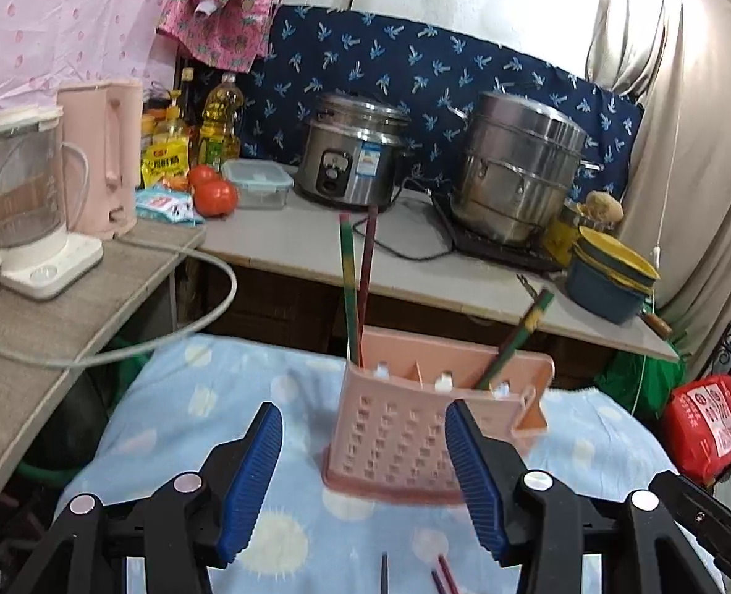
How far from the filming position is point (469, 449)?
90 millimetres

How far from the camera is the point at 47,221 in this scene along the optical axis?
34.9 centimetres

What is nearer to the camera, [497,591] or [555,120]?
[497,591]

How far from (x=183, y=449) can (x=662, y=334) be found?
101.0cm

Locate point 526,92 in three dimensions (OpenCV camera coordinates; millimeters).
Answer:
(475, -608, 937)

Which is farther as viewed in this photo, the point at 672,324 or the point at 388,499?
the point at 672,324

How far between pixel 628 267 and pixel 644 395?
413 mm

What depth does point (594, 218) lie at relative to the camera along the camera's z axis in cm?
87.6

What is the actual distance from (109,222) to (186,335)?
233 mm

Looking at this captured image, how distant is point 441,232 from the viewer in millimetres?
916

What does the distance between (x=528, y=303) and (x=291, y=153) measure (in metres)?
0.830

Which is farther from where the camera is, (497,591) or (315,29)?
(315,29)

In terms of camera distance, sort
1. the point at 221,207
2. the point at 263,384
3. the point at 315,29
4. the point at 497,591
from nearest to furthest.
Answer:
the point at 497,591 < the point at 263,384 < the point at 221,207 < the point at 315,29

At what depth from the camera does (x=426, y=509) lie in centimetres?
31.5

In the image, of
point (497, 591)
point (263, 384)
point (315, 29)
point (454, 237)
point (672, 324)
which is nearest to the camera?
point (497, 591)

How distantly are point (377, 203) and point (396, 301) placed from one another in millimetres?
294

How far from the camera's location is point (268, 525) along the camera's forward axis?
0.269 meters

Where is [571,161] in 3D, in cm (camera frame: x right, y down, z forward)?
(45.3, -30.0, 71.1)

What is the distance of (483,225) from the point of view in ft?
2.641

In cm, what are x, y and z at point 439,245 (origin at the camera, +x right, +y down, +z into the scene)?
(16.5, -11.4, 83.1)

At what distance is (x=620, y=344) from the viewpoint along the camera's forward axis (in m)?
0.660

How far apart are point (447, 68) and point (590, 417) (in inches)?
37.17

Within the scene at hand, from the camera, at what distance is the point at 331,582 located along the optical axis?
0.238m
